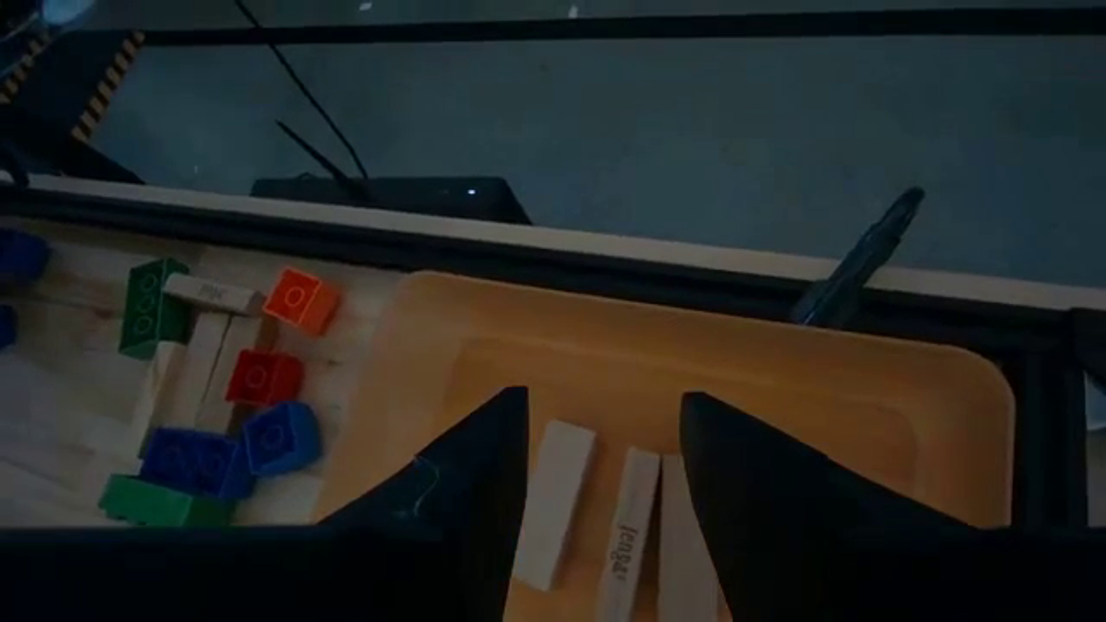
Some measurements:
Input: Ranking the objects by how close they appear to the image's bottom edge, closest first, does the orange block @ x=301, y=303 rank above the small blue block @ x=282, y=429?
(A) yes
(B) no
Output: B
Input: Which is horizontally closer to the left edge of the image, the blue brick @ x=25, y=251 or the orange block @ x=301, y=303?
(A) the blue brick
(B) the orange block
Output: A
Input: Someone directly in front of the camera, looking back at it, wants to face the small blue block @ x=282, y=429. Should they turn left or right?
(A) right
(B) left
Output: A
